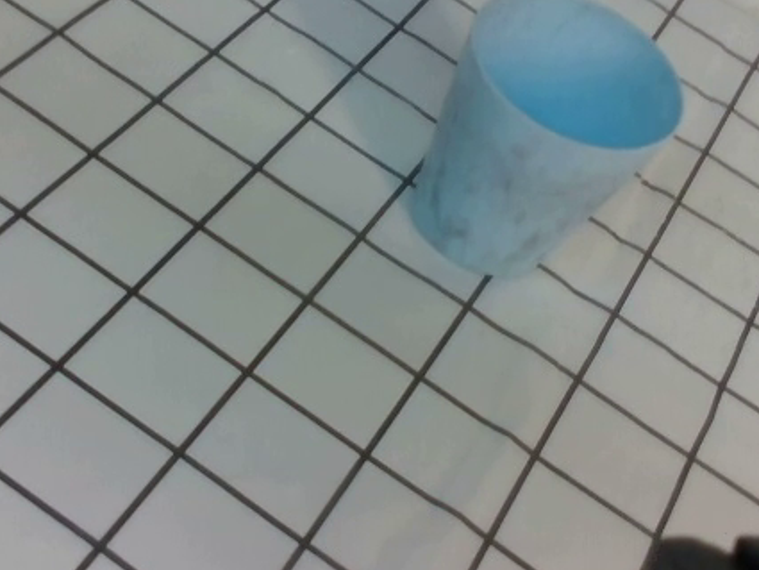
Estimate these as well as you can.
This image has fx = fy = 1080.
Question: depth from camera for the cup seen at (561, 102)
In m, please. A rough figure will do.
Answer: The distance between the lens and the cup seen at (561, 102) is 0.41 m.

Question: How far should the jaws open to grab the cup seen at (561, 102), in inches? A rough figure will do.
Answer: The real-world width of the cup seen at (561, 102) is close to 3 in.

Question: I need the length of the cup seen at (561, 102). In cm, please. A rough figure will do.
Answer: Measured end to end, the cup seen at (561, 102) is approximately 10 cm.

